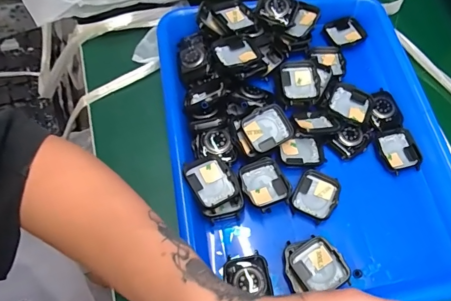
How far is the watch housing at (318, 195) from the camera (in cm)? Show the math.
Edge pixels: (296, 186), (336, 205)
True size ≈ 4.1 cm
Size in the image = √((336 - 296)² + (205 - 186)²) = 44 px
Focal length ≈ 370 px
Distance = focal length × true size / size in the image = 370 × 4.1 / 44 = 34.5 cm
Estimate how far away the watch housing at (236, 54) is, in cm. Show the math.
Edge pixels: (213, 54), (259, 54)
True size ≈ 4.5 cm
Size in the image = 259 - 213 = 46 px
Distance = focal length × true size / size in the image = 370 × 4.5 / 46 = 36.2 cm
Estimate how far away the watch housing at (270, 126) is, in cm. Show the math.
Edge pixels: (246, 141), (287, 118)
True size ≈ 4.4 cm
Size in the image = √((287 - 246)² + (141 - 118)²) = 47 px
Distance = focal length × true size / size in the image = 370 × 4.4 / 47 = 34.6 cm
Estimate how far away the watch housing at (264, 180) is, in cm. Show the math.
Edge pixels: (253, 162), (272, 206)
True size ≈ 4.3 cm
Size in the image = √((272 - 253)² + (206 - 162)²) = 48 px
Distance = focal length × true size / size in the image = 370 × 4.3 / 48 = 33.1 cm
